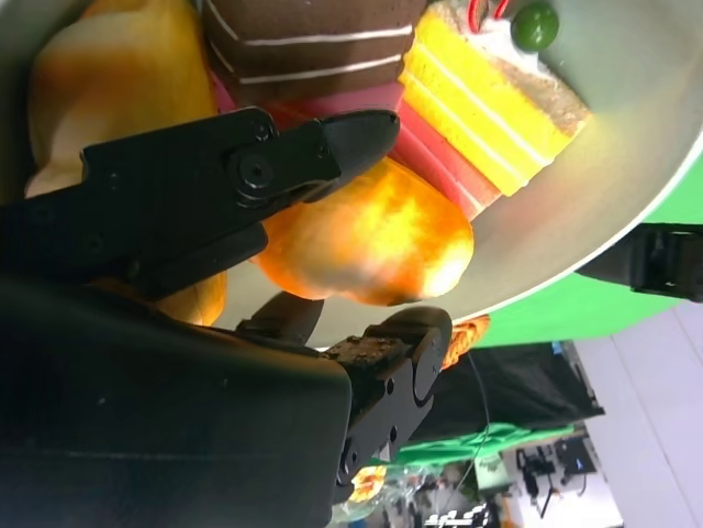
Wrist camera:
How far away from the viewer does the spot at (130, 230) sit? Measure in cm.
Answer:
6.7 cm.
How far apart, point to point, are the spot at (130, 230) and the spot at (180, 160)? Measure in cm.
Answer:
1.5 cm.
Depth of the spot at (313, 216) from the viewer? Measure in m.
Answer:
0.124 m.
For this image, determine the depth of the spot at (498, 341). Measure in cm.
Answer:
61.2 cm.
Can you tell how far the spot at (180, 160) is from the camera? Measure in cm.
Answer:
7.2 cm.
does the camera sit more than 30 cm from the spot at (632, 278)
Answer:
No.
